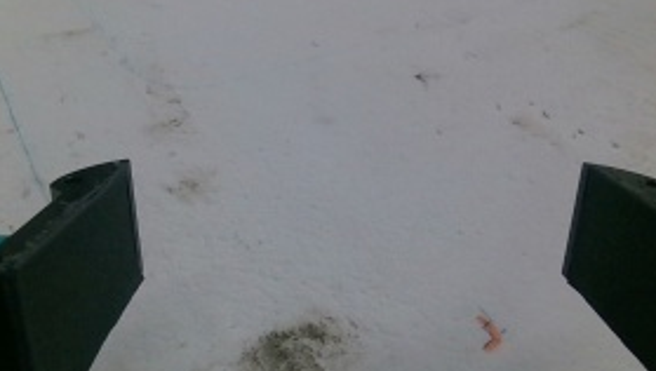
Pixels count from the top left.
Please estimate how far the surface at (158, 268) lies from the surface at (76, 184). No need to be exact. about 7 centimetres
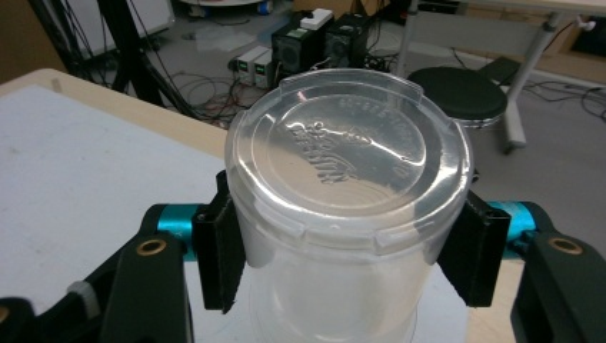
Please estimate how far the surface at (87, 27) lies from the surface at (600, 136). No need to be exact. about 284 centimetres
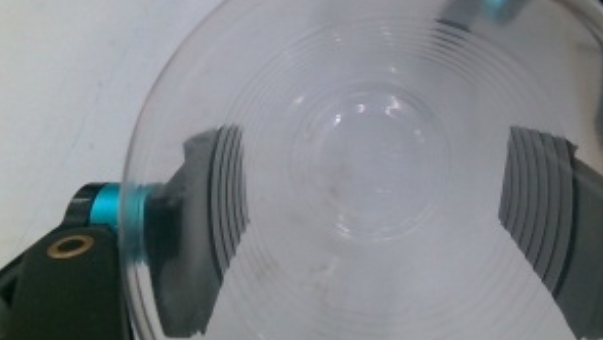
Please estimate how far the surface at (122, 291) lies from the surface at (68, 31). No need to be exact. about 32 centimetres
